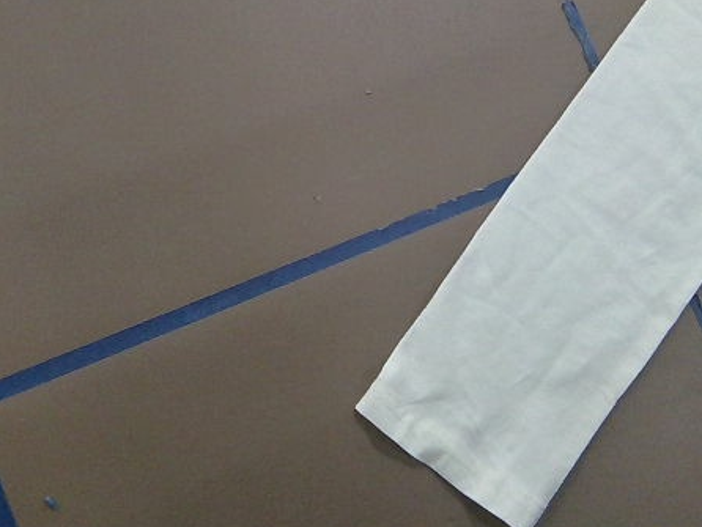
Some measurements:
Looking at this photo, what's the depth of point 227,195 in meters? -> Close to 0.397 meters.
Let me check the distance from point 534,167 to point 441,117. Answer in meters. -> approx 0.063 meters
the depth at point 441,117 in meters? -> That's 0.427 meters.
